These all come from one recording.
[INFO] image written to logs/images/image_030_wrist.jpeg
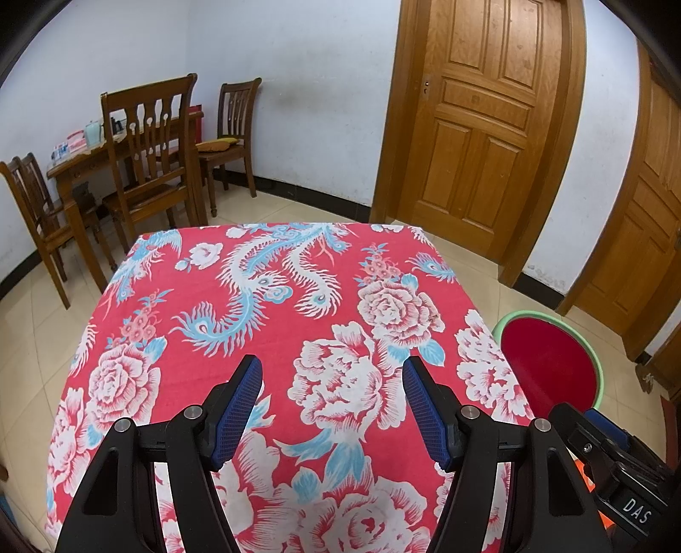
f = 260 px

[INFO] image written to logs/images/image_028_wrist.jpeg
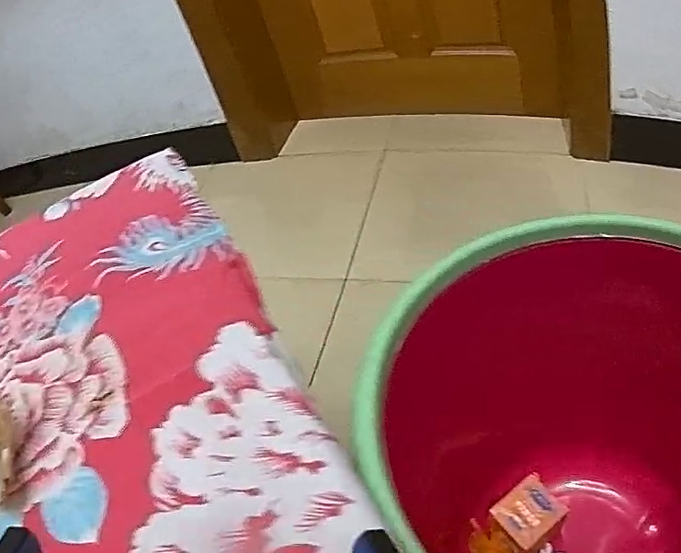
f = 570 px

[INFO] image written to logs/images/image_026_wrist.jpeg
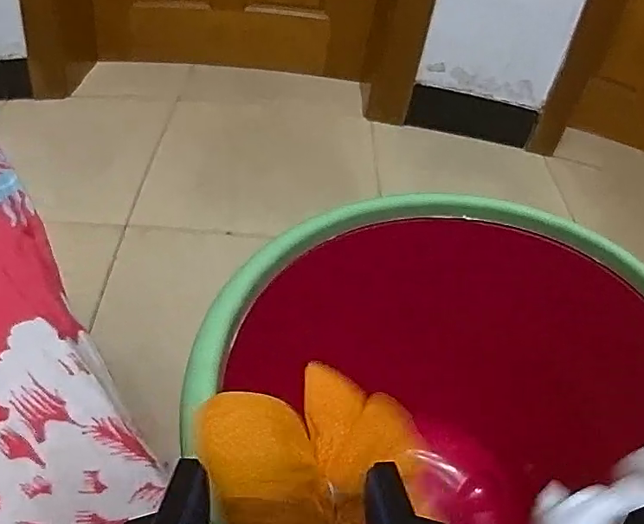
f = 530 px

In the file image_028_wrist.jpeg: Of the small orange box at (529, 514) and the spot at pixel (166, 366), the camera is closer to the spot at pixel (166, 366).
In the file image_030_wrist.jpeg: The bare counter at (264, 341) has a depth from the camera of 0.28 m.
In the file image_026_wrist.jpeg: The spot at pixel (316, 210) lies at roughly 1.07 m from the camera.
